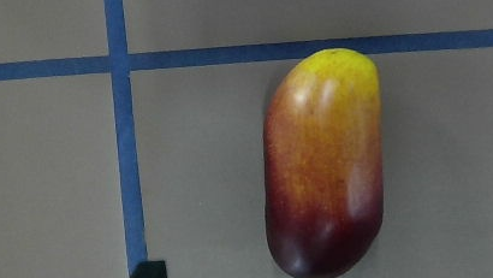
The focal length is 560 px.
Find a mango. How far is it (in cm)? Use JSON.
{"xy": [322, 164], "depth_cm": 26.0}
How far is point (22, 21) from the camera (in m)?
0.311
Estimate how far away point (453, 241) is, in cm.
32.3
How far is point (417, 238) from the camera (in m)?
0.323
